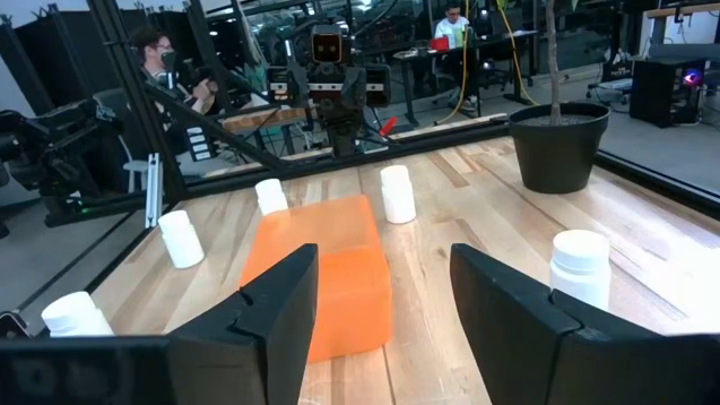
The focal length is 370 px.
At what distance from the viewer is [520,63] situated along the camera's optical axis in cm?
383.0

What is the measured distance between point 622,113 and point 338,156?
365.3 cm

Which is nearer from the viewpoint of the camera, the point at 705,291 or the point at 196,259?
the point at 705,291

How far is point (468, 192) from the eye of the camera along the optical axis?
54.5 centimetres

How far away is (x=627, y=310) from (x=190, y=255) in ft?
1.594

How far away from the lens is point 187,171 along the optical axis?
833 millimetres

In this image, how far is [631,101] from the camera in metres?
3.122

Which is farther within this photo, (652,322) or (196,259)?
(196,259)

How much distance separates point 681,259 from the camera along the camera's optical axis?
336mm

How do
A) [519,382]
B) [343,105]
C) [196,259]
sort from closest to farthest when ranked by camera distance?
[519,382] → [196,259] → [343,105]

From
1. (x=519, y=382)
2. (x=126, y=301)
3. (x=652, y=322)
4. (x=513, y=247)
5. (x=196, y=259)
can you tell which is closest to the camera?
(x=519, y=382)

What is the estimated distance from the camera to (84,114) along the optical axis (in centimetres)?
78.6

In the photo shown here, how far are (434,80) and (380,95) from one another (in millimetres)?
3328

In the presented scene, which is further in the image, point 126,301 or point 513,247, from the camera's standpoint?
point 126,301

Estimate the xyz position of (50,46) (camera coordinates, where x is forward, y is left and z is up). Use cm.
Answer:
(309.9, 265.4, 133.2)

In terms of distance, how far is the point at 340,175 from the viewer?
722 mm

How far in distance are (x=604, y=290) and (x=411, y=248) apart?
8.13 inches

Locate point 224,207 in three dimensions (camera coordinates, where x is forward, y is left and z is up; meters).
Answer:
(0.681, 0.252, -0.010)

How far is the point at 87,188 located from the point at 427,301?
0.798 metres

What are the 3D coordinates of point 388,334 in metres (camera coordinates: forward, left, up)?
(0.303, -0.023, -0.109)

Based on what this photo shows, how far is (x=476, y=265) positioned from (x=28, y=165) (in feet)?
2.966

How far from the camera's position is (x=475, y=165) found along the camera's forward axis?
0.640 meters

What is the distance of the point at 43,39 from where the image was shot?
3083 mm
